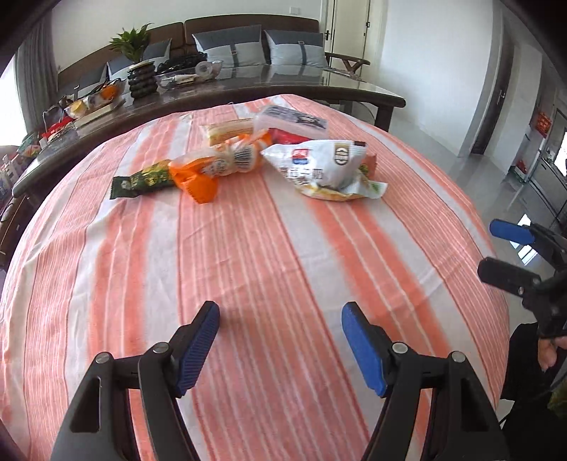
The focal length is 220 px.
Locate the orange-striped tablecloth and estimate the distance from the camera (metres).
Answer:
[248,254], 0.148 metres

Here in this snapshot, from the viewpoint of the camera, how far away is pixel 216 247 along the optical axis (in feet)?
0.50

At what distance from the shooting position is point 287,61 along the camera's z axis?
1.36m

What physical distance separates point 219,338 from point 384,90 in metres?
0.86

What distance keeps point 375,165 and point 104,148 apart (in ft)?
1.47

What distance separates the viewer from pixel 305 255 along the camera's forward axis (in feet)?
0.49

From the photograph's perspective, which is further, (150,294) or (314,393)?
(150,294)

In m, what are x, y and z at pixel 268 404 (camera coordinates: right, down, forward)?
(-0.005, 0.081, 0.089)

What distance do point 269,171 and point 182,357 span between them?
189 millimetres

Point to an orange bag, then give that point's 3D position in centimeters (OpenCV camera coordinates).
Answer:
(212, 166), at (-5.6, -6.5, 16.8)

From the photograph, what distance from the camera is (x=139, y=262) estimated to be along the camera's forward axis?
14.0cm

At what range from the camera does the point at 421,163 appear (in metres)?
0.25

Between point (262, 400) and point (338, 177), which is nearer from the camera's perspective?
point (262, 400)

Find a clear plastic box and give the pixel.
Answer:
[290, 119]

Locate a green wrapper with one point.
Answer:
(141,181)

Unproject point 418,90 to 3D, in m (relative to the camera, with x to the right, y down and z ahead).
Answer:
(1.510, -1.671, 1.547)

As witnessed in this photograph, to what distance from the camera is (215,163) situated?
0.558 feet

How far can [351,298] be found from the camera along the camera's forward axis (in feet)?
0.43

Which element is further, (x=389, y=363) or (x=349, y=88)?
(x=349, y=88)

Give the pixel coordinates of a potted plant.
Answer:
(136, 39)

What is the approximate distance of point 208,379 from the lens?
0.314ft

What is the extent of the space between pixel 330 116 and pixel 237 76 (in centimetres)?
45.0

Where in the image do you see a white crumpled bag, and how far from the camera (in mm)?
(319, 163), 160 mm
